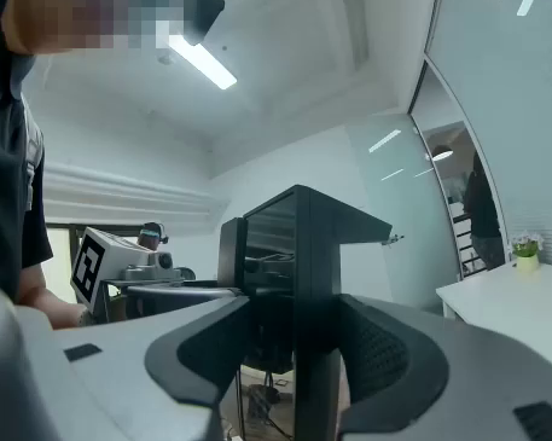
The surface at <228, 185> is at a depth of 2.891 metres.
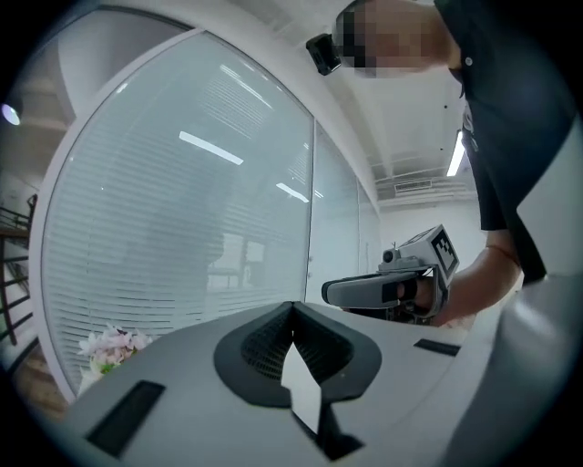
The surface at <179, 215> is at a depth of 0.356 metres.
